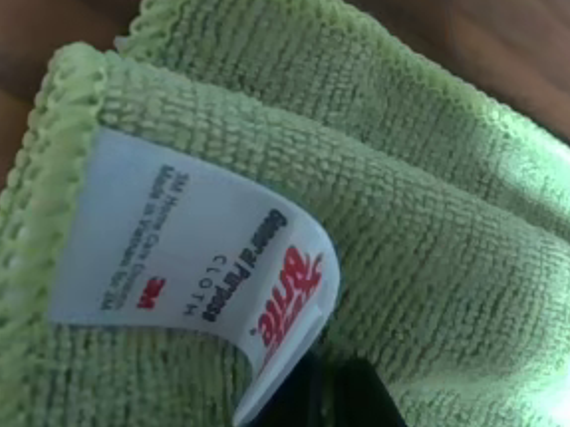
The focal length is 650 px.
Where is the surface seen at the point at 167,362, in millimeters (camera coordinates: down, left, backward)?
(19, 15, -87)

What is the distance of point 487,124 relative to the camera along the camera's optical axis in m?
0.111

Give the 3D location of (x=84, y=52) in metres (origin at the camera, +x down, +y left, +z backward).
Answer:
(-0.019, 0.024, -0.077)

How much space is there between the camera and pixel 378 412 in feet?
0.249

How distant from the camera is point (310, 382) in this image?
3.28 inches

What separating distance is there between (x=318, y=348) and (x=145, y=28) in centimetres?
5.1

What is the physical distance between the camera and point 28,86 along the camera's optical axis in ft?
0.268

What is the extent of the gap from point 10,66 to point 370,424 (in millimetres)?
60

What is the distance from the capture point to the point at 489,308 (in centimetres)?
10.8

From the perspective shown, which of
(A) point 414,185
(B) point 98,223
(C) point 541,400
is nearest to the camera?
(B) point 98,223

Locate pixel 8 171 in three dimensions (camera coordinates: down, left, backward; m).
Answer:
(-0.005, 0.034, -0.082)

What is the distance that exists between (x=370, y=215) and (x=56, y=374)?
46mm

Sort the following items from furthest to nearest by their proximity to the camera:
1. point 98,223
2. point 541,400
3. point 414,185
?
point 541,400
point 414,185
point 98,223

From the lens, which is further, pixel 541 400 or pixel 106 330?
pixel 541 400

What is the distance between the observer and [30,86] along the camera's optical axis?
0.082 m

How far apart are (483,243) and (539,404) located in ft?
0.126

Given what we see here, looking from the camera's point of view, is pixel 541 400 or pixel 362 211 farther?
pixel 541 400

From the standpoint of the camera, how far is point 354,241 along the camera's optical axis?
0.094 m

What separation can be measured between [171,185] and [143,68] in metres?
0.015

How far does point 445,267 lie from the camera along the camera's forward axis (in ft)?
0.336

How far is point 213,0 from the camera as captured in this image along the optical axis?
0.086 metres

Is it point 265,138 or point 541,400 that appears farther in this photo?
point 541,400
